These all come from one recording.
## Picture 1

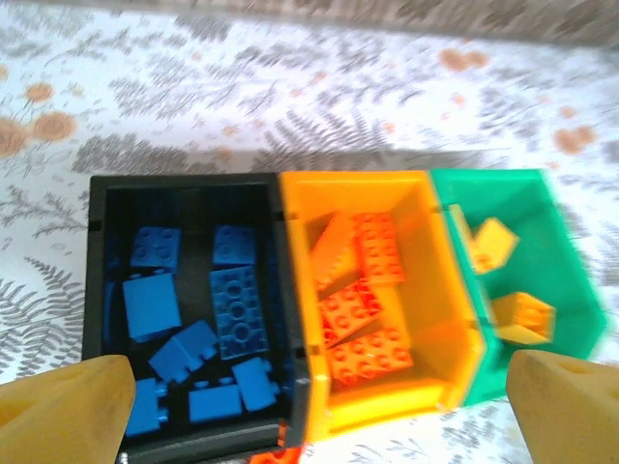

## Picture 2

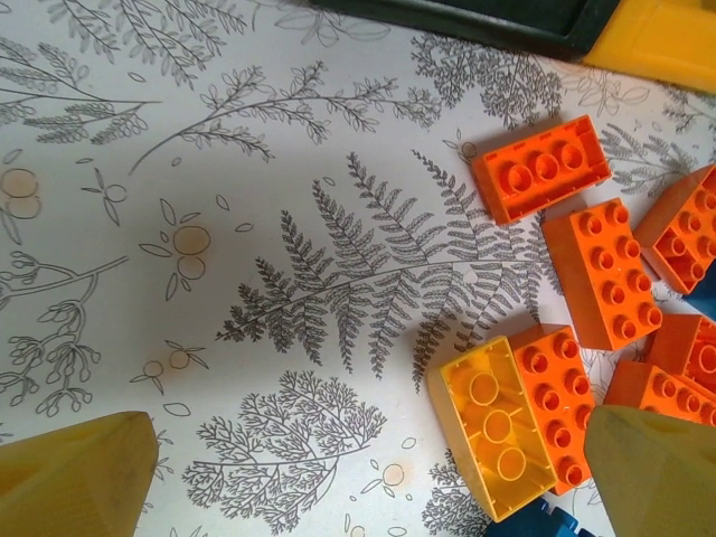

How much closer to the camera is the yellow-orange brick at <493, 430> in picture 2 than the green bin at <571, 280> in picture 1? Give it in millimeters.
141 millimeters
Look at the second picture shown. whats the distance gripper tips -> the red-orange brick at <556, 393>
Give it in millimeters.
Around 112 millimeters
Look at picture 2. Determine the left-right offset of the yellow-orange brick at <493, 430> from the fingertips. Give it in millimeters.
Right 49 millimeters
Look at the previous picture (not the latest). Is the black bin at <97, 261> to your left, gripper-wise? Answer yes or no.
Yes
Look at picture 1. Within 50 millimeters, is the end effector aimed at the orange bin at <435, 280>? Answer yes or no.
No
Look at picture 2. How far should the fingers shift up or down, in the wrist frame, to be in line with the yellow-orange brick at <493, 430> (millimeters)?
Down 59 millimeters
